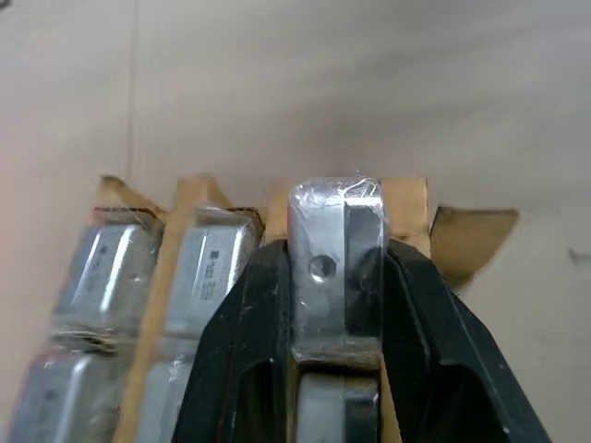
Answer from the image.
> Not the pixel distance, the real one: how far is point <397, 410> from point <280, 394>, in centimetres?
2.9
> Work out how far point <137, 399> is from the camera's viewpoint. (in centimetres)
11.3
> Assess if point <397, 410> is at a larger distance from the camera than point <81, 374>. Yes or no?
no
